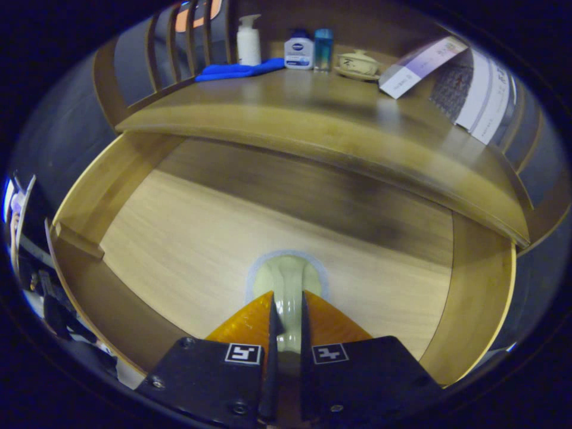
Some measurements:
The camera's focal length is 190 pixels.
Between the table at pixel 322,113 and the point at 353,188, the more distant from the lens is the point at 353,188.
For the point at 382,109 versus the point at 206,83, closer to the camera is the point at 382,109.
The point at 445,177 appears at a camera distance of 9.6 cm.
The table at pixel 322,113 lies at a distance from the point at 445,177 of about 11.4 cm.
